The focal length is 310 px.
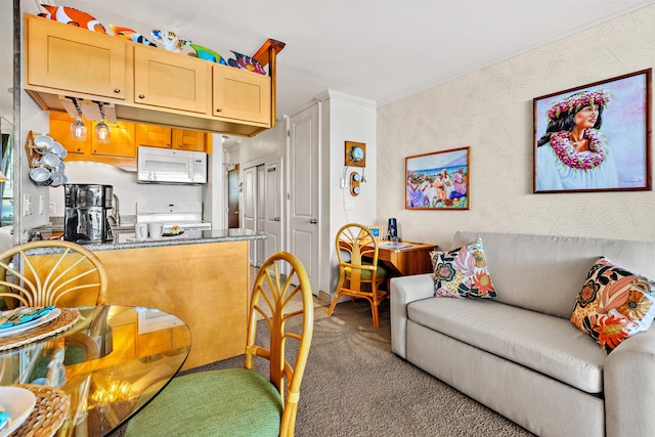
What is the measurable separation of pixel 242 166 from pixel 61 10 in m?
4.29

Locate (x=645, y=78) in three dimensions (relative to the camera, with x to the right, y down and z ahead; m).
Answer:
(2.06, -0.91, 2.00)

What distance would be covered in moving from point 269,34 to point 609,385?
9.73ft

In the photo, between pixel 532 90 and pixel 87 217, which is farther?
pixel 532 90

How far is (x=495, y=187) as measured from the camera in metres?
2.79

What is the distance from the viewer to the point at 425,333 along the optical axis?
212 cm

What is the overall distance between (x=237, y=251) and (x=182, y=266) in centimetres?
38

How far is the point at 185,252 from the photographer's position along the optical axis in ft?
6.62

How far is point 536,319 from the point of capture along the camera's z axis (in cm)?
189

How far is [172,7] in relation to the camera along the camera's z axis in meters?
2.13

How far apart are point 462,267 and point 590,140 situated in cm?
128

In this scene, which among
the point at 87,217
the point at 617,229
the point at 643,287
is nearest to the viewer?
the point at 643,287

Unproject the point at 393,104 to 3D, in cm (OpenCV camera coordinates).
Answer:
(81, -140, 380)

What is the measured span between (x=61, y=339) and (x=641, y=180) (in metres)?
3.16

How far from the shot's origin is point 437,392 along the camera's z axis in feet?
6.26

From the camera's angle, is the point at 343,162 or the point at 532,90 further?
the point at 343,162

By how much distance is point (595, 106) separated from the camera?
2197 mm

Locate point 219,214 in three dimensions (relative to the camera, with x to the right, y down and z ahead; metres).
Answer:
(-1.54, -0.06, 4.38)

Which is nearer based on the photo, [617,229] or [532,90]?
[617,229]

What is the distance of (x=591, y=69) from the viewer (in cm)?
223

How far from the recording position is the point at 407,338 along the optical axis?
7.43 ft

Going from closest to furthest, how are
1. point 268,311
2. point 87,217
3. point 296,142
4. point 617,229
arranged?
1. point 87,217
2. point 617,229
3. point 268,311
4. point 296,142

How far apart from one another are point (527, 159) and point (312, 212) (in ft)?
7.76
